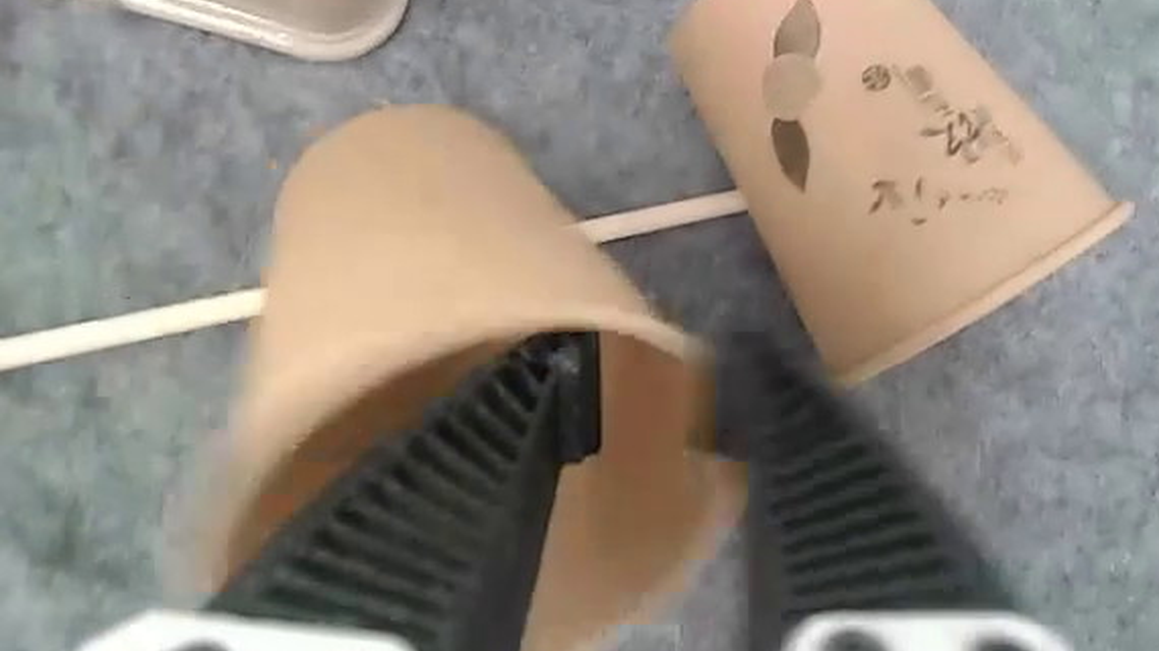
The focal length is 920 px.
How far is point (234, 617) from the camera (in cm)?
7.8
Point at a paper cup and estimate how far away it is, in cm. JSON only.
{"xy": [909, 192], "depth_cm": 17.1}
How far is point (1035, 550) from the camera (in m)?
0.23
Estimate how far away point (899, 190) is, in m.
0.17
